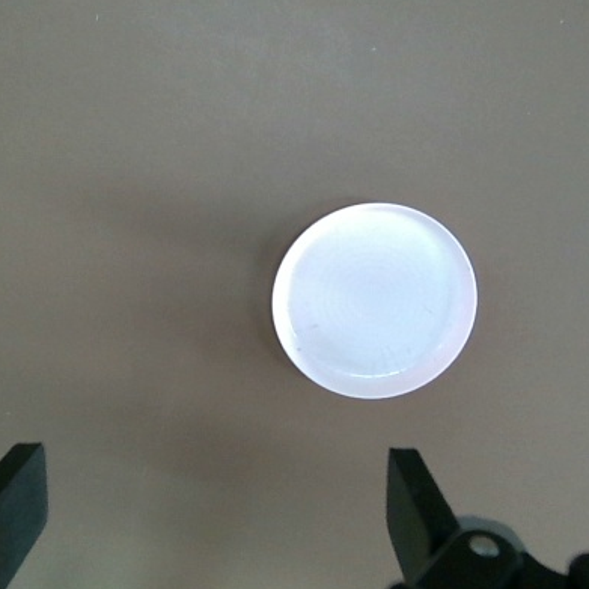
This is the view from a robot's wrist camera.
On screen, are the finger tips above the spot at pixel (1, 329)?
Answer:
No.
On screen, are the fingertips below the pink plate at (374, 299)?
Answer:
Yes.
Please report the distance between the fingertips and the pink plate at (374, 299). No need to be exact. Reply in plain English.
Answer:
Distance from the fingertips to the pink plate at (374, 299): 0.40 m.
